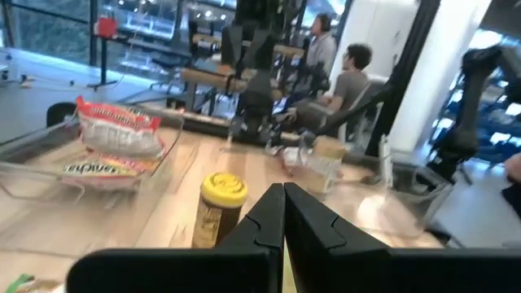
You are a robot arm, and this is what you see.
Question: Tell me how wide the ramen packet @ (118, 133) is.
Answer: 73 millimeters

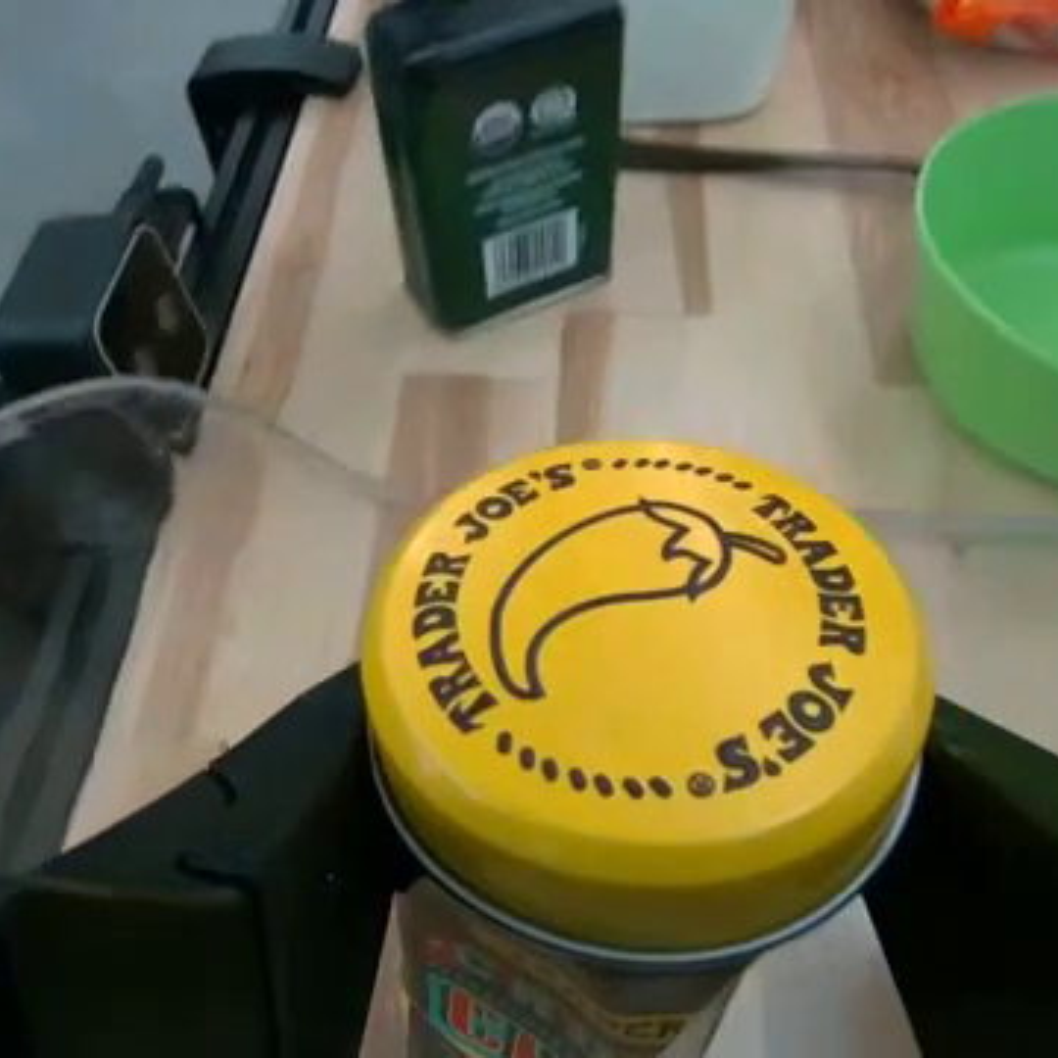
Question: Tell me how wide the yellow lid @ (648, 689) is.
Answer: 44 millimeters

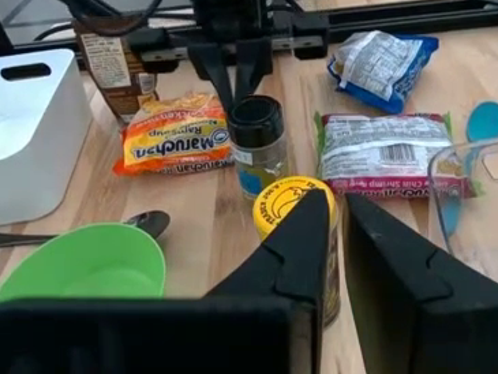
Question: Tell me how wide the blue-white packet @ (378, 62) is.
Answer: 93 millimeters

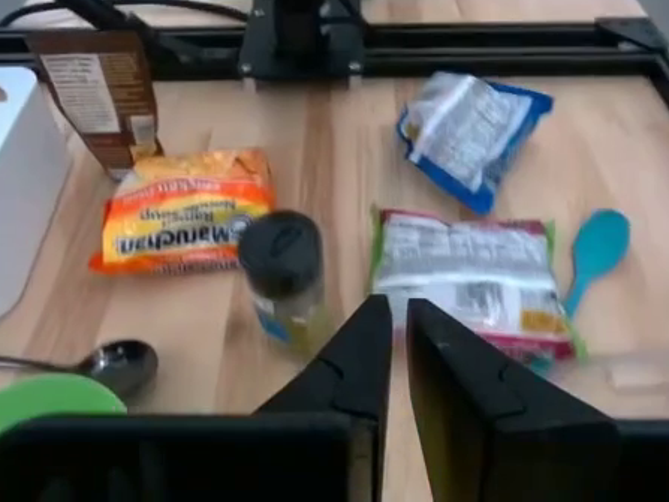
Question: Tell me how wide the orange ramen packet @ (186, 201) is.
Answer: 122 millimeters

